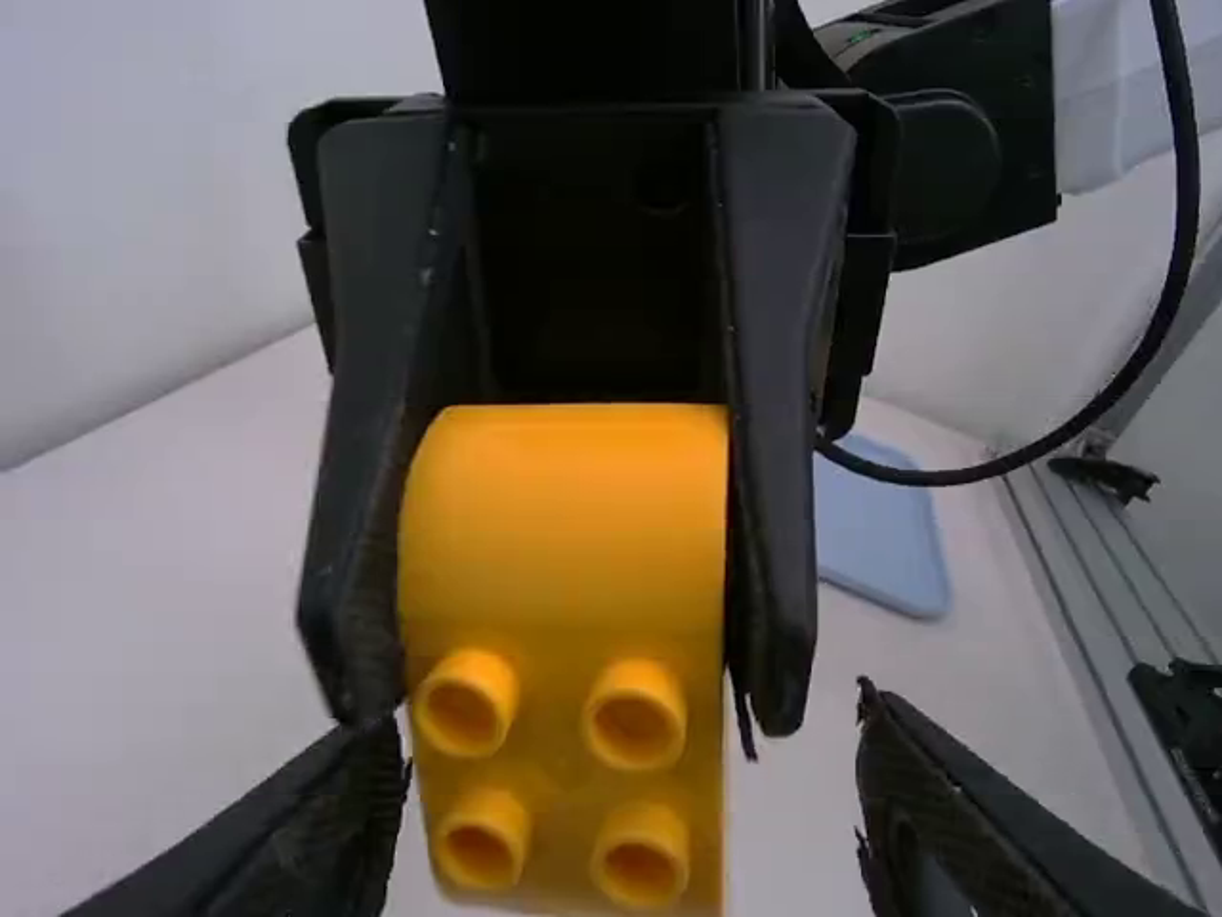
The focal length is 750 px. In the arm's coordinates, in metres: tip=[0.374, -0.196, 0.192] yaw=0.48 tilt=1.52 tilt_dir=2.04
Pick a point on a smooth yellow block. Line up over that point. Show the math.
Smooth yellow block: at (566, 543)
Where the gripper would land: (631, 736)
Error right in the picture ≈ -0.015 m
Error up in the picture ≈ -0.011 m, after correcting for the viewing angle (in raw pixels, the point is above the landing spot)
Picture right, in the arm's axes = (cos(yaw), sin(yaw)) = (cos(0.48), sin(0.48)) = (0.887, 0.462)
Picture up, in the arm's axes = (-sin(yaw), cos(yaw)) = (-0.462, 0.887)
Move = error right × picture right + error up × picture up = -0.015 × (0.887, 0.462) + (-0.011) × (-0.462, 0.887) = (-0.008, -0.017) m
Goal = tip + move = (0.374, -0.196) + (-0.008, -0.017) = (0.366, -0.213) m
Distance to move = √((-0.008)² + (-0.017)²) = 0.019 m
Lined up to begin with (within 0.02 m)? 0.019 < 0.02, so yes
